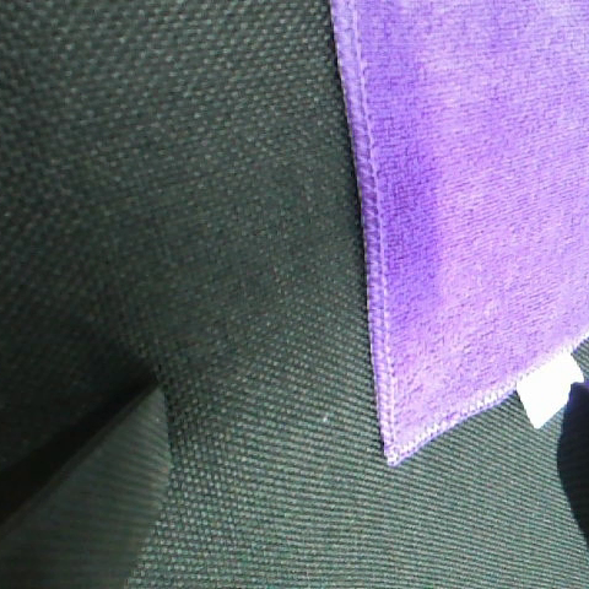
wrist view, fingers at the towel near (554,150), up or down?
Up.

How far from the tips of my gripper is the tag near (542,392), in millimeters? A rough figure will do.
112 mm.

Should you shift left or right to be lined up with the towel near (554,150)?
Right.

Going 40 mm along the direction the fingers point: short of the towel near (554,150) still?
Yes.

